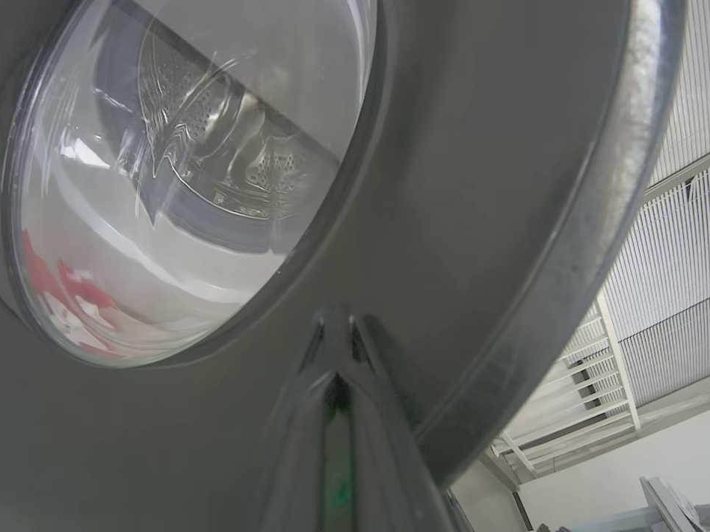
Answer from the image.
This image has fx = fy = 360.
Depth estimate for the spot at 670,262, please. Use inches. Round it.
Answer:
65in
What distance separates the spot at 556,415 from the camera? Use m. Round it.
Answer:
2.12m
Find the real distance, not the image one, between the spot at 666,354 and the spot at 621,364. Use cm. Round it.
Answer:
30cm
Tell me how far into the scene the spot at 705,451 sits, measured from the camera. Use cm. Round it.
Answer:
171cm
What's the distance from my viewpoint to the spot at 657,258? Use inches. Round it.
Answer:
64in
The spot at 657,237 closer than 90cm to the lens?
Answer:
no
